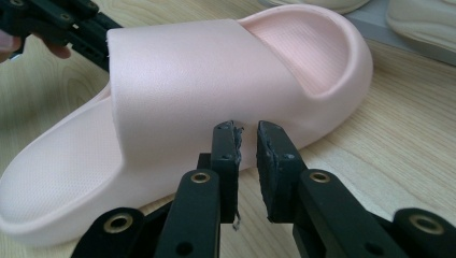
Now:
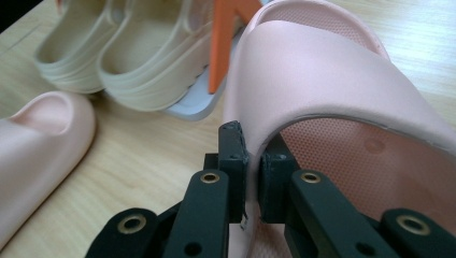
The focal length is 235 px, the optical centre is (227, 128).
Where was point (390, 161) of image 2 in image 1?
out of view
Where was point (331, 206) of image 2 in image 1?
on the gripper
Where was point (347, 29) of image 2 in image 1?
out of view
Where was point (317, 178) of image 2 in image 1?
on the gripper
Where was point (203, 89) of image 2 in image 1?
out of view
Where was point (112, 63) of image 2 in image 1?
out of view
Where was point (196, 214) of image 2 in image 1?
on the gripper
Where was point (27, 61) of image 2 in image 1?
out of view
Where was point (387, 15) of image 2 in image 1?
out of view
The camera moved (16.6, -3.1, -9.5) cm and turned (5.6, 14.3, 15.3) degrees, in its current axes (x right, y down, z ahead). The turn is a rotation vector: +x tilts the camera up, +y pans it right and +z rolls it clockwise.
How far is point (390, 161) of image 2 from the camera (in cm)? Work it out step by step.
Match in image 1: out of view, so can't triangulate
Depth by eye ≈ 12.5 cm
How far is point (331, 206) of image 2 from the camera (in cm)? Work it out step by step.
Match in image 1: it moves with the camera, so can't triangulate
Depth by eye ≈ 5.8 cm
